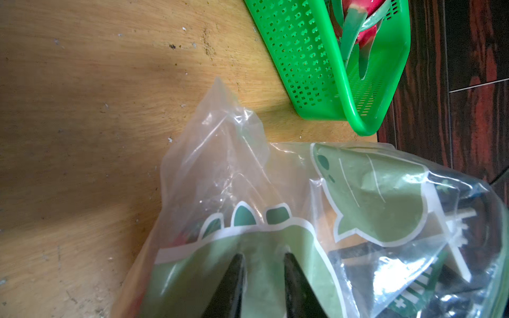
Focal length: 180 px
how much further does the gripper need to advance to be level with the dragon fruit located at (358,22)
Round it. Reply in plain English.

27 cm or so.

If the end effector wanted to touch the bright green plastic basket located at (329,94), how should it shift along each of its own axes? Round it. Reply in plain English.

Should be 8 cm right, 6 cm up and 15 cm forward.

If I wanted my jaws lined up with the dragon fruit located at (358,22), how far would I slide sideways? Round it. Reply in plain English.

Best guess: 15 cm right.

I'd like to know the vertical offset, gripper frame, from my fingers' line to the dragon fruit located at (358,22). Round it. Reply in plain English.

Approximately 14 cm up.

